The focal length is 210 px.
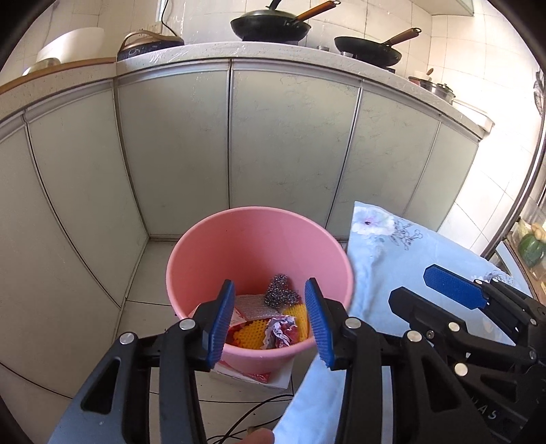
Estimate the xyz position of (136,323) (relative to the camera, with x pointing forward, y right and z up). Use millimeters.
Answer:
(584, -481, -325)

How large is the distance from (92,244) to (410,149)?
1.13m

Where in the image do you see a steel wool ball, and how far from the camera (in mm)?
(280, 293), 382 mm

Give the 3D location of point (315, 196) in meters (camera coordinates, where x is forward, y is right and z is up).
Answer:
(0.779, 0.165, 0.133)

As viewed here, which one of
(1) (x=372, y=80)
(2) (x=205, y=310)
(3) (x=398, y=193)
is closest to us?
(2) (x=205, y=310)

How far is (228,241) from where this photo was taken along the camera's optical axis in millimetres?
334

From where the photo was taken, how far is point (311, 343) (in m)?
0.17

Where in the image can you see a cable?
[246, 413]

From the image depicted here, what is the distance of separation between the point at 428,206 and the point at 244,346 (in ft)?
3.48

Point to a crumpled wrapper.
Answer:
(281, 329)

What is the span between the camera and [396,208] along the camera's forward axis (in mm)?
847

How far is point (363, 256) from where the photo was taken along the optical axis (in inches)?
11.02

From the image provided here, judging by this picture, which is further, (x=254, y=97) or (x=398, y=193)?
(x=398, y=193)

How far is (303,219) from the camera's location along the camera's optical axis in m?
0.31

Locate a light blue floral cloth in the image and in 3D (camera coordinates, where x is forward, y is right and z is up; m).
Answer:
(392, 249), at (0.299, 0.194, -0.028)

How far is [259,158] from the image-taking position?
65.8cm

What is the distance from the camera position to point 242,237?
0.34 meters

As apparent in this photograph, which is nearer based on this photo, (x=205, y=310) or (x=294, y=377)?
(x=205, y=310)

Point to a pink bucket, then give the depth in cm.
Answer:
[212, 259], 31.9 cm

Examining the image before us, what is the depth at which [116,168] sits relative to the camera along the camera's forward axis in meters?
0.53

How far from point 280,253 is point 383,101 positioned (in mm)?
614

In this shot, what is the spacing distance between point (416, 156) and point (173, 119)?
0.90 metres
